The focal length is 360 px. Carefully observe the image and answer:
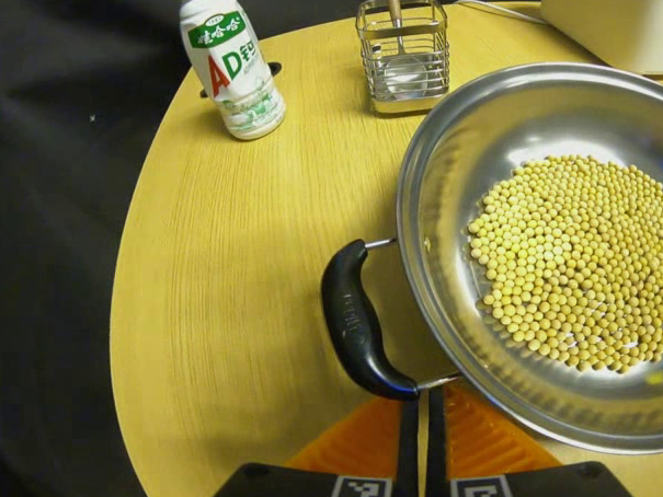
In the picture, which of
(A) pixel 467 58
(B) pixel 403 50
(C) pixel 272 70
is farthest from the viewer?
(C) pixel 272 70

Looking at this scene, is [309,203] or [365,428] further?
[309,203]

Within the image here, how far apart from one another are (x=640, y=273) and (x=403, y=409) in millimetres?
180

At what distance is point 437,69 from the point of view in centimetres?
25.6

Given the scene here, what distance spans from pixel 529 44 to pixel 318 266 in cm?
42.4

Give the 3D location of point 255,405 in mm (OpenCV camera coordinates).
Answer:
(-55, 113, 205)

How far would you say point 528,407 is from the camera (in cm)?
10.3

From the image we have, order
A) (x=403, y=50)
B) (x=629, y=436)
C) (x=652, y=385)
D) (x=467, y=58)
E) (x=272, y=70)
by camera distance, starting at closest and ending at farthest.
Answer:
(x=629, y=436)
(x=652, y=385)
(x=403, y=50)
(x=467, y=58)
(x=272, y=70)

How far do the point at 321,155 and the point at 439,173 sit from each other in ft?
0.451

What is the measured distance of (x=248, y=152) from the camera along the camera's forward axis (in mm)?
327

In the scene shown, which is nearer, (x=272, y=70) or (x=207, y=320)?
(x=207, y=320)

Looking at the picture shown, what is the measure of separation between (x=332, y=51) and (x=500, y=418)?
480mm

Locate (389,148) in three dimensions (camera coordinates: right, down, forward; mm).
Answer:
(46, -96, 288)

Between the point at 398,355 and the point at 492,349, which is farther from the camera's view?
the point at 398,355

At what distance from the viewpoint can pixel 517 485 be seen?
0.186 feet

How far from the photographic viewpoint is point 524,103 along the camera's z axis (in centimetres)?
19.6

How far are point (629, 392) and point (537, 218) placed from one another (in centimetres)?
14.1

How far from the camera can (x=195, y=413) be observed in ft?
0.692

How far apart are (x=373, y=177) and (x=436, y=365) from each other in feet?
0.545

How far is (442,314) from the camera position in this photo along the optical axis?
0.430 ft

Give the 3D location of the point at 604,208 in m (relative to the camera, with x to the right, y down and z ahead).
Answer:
(0.184, -0.030, 0.189)

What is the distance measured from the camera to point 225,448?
19.4cm

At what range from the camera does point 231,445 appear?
7.65 inches
